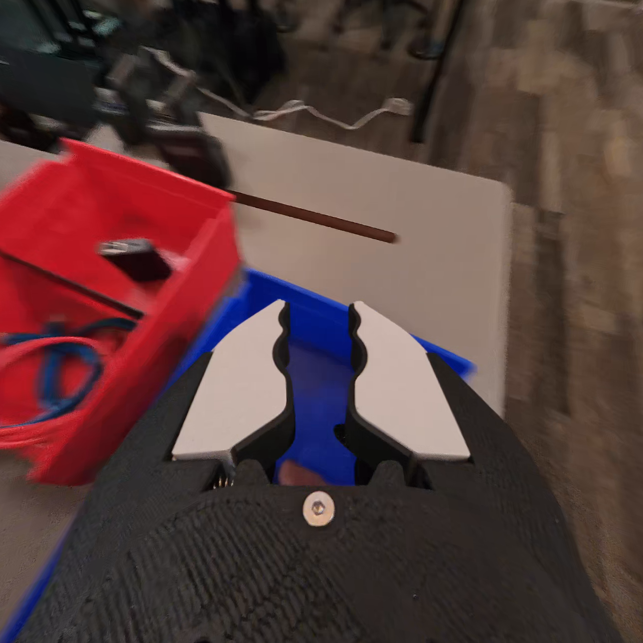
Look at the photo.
As far as I can tell, the blue bin at (320, 393) is 0.31 meters from the camera.
The red bin at (115, 264) and the small black box at (135, 259) are 0.03 meters apart.
From where the picture was taken, the red bin at (115, 264) is about 0.32 meters away.
The depth of point (526, 2) exceeds that of point (293, 358) by 1.89 meters.
A straight line from point (293, 358) to the blue bin at (320, 393) would be 0.05 meters long.
The small black box at (135, 259) sits 0.31 meters from the camera.
The estimated depth of point (462, 28) from the camera is 2.03 meters.
